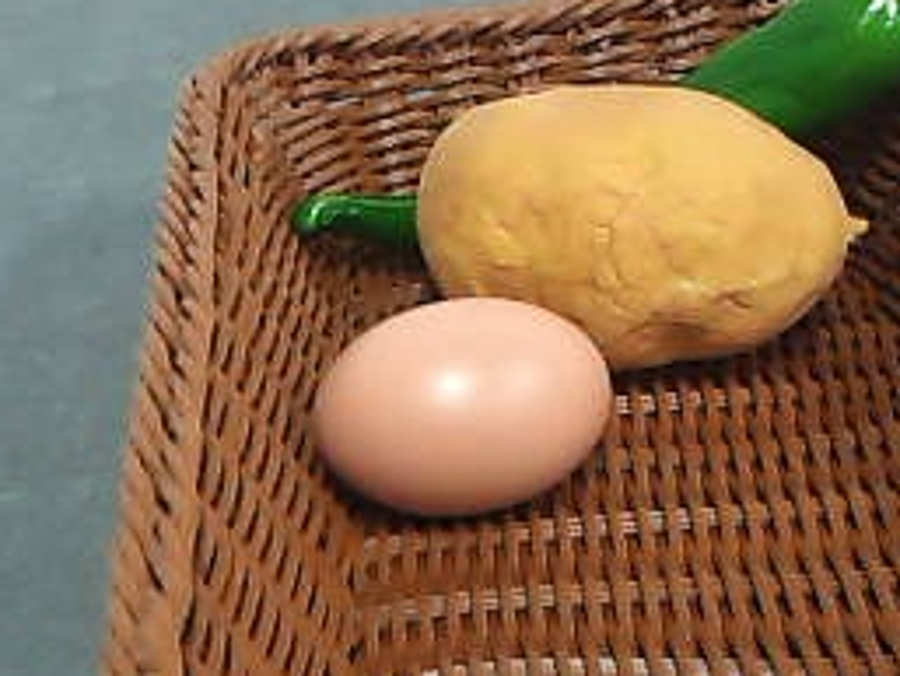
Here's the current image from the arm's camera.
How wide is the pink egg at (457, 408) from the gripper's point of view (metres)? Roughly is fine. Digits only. 0.06
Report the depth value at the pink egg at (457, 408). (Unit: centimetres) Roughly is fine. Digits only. 31
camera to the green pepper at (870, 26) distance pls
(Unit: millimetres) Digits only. 369
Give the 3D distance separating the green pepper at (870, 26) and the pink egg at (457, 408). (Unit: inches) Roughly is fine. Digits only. 6
